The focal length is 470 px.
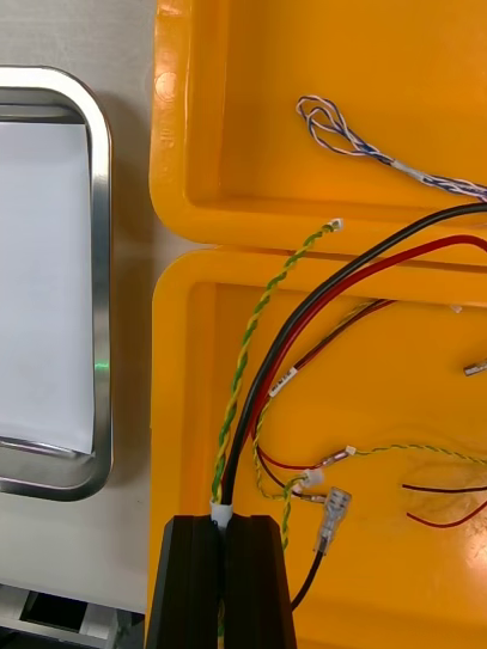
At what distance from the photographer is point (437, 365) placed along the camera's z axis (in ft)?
0.91

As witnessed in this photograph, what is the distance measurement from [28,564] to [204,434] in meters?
0.19

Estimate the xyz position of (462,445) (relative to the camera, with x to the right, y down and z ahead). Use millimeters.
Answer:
(131, 72, 291)

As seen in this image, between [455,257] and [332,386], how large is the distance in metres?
0.12

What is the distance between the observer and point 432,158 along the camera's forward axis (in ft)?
0.81

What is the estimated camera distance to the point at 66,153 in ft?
0.87

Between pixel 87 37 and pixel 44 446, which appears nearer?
pixel 87 37

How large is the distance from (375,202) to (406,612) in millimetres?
274

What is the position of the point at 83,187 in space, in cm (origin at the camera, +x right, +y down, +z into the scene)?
(-9.5, -8.1, 27.1)

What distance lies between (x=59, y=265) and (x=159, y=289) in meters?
0.10

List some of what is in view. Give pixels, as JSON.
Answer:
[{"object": "blue-white cable", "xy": [341, 135]}]

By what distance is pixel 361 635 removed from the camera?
341 millimetres

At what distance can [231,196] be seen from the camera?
26.2 cm

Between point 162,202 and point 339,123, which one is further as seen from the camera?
point 339,123

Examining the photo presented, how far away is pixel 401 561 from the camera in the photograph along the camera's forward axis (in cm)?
32.0

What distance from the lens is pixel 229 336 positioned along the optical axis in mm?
290

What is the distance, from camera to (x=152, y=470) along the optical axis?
24.7cm

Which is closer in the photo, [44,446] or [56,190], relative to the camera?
[56,190]
